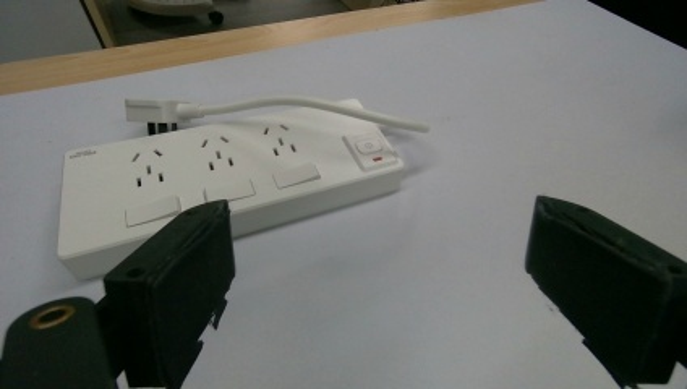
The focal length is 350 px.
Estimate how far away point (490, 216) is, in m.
0.261
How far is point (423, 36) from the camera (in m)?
0.431
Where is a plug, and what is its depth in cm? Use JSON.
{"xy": [153, 114], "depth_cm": 24.6}
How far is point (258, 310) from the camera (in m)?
0.200
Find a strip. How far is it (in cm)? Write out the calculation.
Pixel: (227, 172)
Edges: (60, 220), (379, 131)
Size in the image = √((379 − 60)² + (220 − 131)²) = 331 px
Actual size ≈ 21.1 cm
Distance = focal length × actual size ÷ size in the image = 350 × 21.1 ÷ 331 = 22.3 cm
